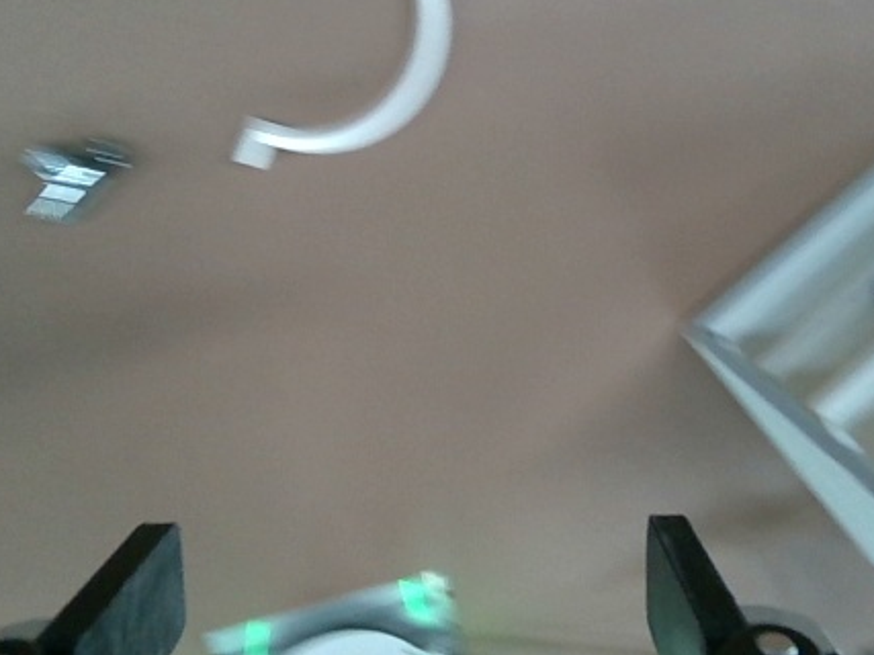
The approach depth from the fingertips to the curved strip is about 34.3 cm.
To grasp the curved strip, the jaws have to slide left.
On the wrist cam picture, the curved strip is away from where the fingers aim, vertically, by 9.5 cm up.
